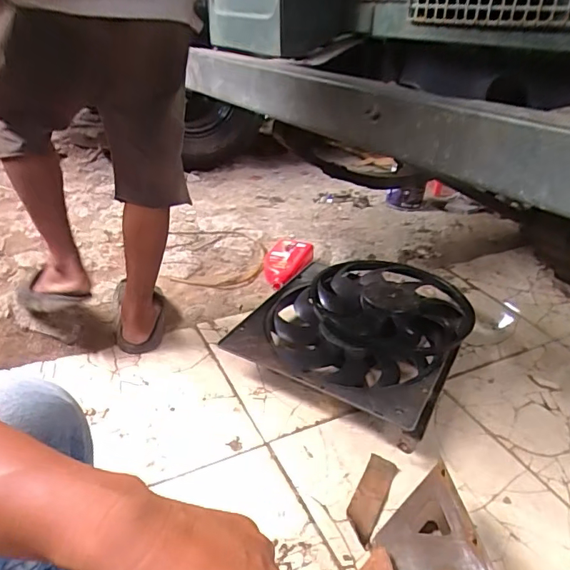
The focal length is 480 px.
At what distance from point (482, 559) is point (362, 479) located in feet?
0.726

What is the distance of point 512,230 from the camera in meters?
1.530

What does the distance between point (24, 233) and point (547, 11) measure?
1379 mm

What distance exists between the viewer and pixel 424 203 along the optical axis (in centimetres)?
176.6

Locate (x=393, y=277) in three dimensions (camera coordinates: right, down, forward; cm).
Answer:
(27.2, -1.9, 121.1)

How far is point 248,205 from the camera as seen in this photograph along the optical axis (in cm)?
176.7

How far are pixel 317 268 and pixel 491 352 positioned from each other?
0.459 m

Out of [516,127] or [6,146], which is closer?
[516,127]

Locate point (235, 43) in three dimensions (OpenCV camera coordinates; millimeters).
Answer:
(-114, -553, 1103)

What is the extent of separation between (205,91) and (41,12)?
50.1 cm

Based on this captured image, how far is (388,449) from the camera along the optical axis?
85.4 cm

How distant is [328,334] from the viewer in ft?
3.431

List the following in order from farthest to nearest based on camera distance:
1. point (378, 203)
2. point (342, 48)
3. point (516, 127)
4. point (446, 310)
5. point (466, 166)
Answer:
point (378, 203), point (446, 310), point (342, 48), point (466, 166), point (516, 127)

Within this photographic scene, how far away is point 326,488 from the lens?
798 mm

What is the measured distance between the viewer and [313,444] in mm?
868

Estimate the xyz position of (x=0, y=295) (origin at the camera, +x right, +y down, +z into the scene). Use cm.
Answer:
(-65.5, 2.4, 110.9)

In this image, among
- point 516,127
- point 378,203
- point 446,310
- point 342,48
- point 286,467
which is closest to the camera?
point 516,127

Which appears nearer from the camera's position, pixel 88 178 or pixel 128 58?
pixel 128 58

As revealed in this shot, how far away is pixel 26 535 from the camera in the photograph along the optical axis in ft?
0.749

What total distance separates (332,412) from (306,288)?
0.345 meters

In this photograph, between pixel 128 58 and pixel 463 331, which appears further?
pixel 463 331

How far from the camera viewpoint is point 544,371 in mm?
1051

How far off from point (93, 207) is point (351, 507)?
4.007ft
